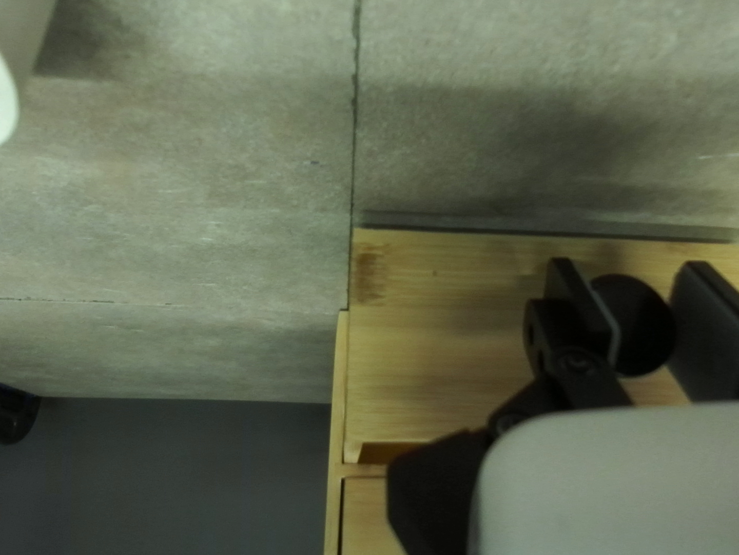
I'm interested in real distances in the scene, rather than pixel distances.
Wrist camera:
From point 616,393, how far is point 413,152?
around 0.091 meters

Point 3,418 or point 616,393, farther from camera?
point 3,418

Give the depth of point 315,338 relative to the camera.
around 0.355 meters

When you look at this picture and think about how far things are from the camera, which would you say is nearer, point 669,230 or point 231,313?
point 669,230

